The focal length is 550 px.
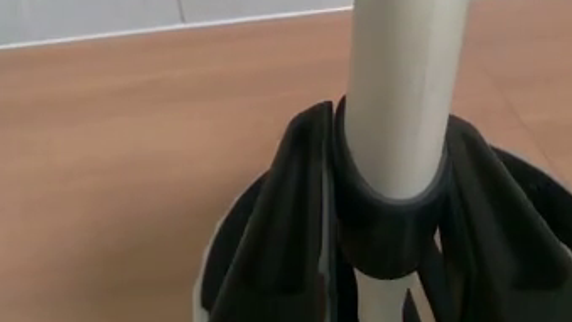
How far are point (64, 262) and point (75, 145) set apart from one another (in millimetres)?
135

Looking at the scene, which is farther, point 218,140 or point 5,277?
point 218,140

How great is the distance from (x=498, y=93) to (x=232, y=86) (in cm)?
29.0

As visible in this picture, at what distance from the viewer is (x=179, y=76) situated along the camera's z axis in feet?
1.984

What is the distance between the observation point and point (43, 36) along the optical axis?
2.210ft

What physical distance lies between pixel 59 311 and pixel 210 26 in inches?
15.57

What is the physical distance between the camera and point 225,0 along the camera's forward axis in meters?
0.690

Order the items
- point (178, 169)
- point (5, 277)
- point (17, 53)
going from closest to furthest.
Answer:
point (5, 277) < point (178, 169) < point (17, 53)

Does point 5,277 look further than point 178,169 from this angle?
No

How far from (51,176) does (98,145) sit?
5.0 cm

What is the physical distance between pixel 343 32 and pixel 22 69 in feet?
1.172

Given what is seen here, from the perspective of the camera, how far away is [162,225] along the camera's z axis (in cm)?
45.5

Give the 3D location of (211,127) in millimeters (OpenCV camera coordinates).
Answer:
(-71, -32, 541)

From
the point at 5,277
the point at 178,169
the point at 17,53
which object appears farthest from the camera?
the point at 17,53

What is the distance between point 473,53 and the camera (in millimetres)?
637

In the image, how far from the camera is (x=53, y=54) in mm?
638

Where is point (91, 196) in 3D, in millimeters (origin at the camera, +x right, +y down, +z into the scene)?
(-161, 30, 477)

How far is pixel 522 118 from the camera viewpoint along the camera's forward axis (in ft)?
1.815

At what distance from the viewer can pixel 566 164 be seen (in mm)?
504

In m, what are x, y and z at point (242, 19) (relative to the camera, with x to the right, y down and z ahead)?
(-0.055, -0.180, 0.707)

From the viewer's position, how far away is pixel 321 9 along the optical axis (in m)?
0.702

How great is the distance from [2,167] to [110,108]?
0.365ft
